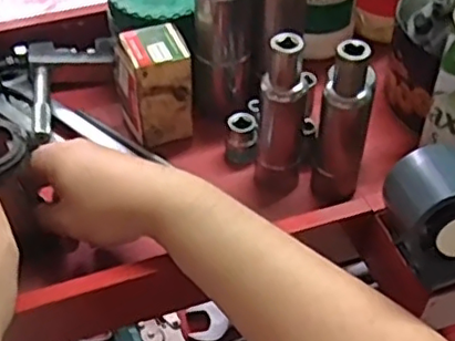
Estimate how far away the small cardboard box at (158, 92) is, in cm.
59.9
